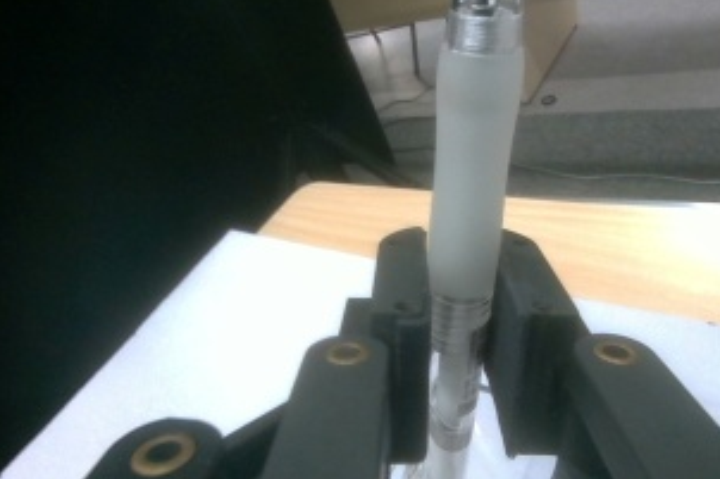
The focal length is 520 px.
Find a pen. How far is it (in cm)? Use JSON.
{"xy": [480, 75], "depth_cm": 6.8}
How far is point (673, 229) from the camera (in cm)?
32.9
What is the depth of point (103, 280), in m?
1.033
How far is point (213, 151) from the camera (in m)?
1.261
